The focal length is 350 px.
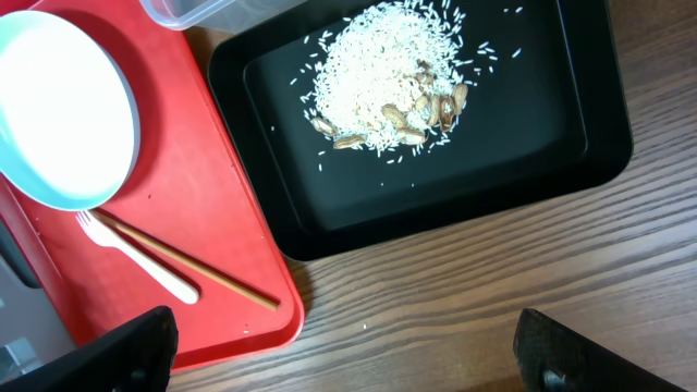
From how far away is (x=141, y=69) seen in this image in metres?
0.323

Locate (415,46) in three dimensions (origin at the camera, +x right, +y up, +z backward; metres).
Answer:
(0.054, 0.114, -0.270)

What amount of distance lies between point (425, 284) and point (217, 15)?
27.0 centimetres

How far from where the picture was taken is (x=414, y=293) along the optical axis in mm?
332

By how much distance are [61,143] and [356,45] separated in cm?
31.8

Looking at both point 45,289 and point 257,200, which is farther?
point 45,289

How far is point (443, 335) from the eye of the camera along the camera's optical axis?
0.338 metres

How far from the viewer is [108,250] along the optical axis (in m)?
0.386

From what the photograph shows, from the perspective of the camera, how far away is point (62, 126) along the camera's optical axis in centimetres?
35.4

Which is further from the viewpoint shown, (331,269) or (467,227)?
(331,269)

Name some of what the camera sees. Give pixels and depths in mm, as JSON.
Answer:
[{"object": "black tray", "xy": [589, 130], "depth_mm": 264}, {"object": "red tray", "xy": [218, 218], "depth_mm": 349}]

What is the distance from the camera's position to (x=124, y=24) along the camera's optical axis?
1.031 ft

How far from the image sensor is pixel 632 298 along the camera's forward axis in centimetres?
29.5

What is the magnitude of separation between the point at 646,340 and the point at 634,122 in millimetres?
189

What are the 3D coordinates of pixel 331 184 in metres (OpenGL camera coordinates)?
(-0.012, 0.009, -0.316)

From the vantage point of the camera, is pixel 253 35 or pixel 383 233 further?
pixel 383 233

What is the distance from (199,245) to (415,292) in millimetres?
221

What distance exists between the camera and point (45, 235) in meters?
0.398
